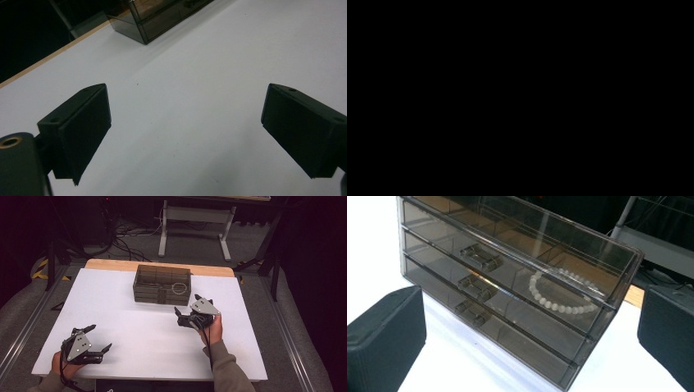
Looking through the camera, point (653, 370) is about 280 mm away.
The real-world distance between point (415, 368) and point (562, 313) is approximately 135 mm.
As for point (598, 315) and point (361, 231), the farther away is point (361, 231).
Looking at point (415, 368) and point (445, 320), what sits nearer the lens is point (415, 368).
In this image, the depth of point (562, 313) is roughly 197 mm.
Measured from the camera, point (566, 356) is 212 mm away.
